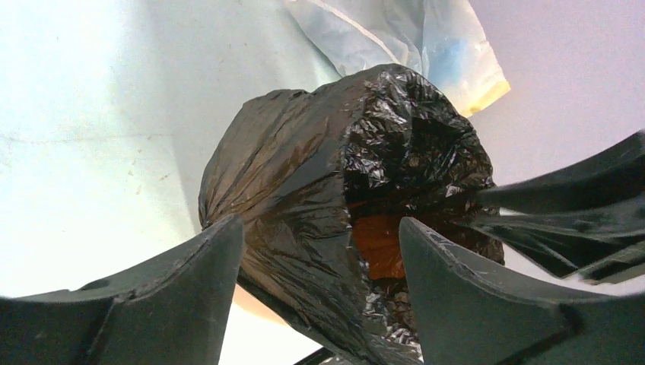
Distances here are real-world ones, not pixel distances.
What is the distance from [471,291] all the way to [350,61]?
50.7 cm

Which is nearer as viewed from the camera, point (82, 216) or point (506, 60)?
point (82, 216)

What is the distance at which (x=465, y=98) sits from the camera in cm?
68.0

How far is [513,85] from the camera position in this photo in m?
0.746

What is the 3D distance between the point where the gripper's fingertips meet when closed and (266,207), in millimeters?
78

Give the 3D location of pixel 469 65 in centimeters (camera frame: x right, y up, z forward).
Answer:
(29.6, 24.0, 66.1)

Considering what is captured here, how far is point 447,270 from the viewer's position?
0.298ft

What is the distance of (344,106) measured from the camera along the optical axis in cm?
22.0

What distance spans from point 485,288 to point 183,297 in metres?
0.074

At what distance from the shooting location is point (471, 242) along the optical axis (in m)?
0.344

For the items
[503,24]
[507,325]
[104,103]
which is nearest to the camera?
[507,325]

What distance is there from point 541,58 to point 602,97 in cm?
14.0

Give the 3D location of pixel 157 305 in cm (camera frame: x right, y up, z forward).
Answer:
(-3.7, -2.7, 7.2)

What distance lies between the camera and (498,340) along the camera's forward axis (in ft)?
0.214

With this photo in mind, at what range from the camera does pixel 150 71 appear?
382 mm

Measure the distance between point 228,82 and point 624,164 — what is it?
426 millimetres

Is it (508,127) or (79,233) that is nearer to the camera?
(79,233)

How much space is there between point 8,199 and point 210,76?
251 millimetres

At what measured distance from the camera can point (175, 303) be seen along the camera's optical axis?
81mm

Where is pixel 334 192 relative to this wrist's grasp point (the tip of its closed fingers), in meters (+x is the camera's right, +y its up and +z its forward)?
(0.007, 0.012, 0.042)

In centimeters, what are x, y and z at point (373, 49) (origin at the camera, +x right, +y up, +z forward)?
(7.9, 21.8, 53.0)

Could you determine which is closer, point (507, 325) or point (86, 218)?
point (507, 325)

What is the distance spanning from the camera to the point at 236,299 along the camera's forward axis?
38.9 centimetres

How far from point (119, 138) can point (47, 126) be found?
59 mm

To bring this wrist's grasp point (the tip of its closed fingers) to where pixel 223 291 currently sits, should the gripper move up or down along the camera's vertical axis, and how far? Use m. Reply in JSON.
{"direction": "down", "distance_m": 0.022}

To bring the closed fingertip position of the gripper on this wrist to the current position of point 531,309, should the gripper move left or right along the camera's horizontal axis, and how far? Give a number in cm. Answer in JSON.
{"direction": "right", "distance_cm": 3.6}

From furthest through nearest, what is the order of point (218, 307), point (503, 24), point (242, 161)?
point (503, 24), point (242, 161), point (218, 307)
